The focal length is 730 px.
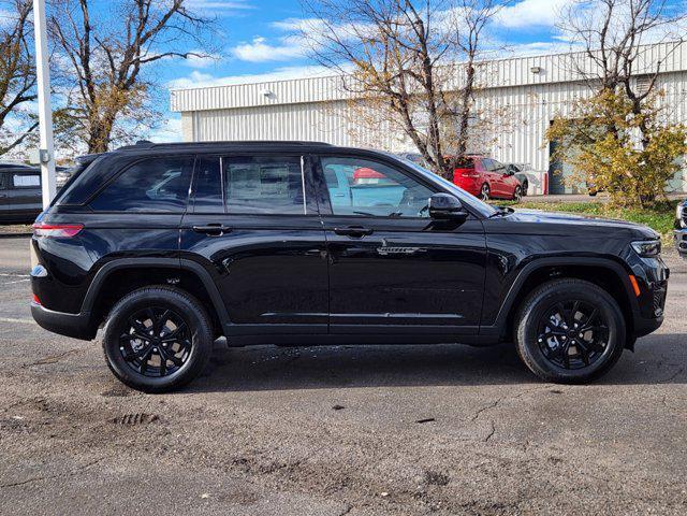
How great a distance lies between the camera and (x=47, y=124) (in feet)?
47.3

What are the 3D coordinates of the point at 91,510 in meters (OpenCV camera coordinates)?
(-1.18, 1.18, 3.42)

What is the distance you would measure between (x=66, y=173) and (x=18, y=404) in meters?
18.1

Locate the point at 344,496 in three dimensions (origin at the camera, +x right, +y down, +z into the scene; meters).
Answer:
(0.00, 1.15, 3.52)

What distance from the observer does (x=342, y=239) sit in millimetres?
5199

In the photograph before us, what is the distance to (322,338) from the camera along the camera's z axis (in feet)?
17.4

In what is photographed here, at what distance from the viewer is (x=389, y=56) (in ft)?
61.1

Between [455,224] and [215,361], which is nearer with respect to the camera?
[455,224]

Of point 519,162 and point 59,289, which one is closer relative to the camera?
point 59,289

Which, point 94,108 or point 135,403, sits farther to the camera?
point 94,108

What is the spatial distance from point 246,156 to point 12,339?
3532 millimetres

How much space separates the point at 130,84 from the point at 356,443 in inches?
976

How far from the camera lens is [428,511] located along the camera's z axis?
3344 mm

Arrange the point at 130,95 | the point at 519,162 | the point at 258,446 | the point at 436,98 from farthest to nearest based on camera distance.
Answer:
the point at 519,162 > the point at 130,95 > the point at 436,98 > the point at 258,446

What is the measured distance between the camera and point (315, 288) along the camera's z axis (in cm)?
524

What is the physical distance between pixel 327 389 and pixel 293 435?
100 centimetres

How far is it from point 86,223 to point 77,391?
1.26 m

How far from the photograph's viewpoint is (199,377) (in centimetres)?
574

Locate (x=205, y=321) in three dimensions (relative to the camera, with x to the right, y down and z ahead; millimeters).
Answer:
(-1000, 463, 5262)

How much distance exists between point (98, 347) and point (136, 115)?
19.8 meters

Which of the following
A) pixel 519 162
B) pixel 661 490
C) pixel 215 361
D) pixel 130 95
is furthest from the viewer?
pixel 519 162

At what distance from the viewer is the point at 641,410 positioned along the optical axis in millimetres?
4742

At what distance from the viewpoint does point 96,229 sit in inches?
208
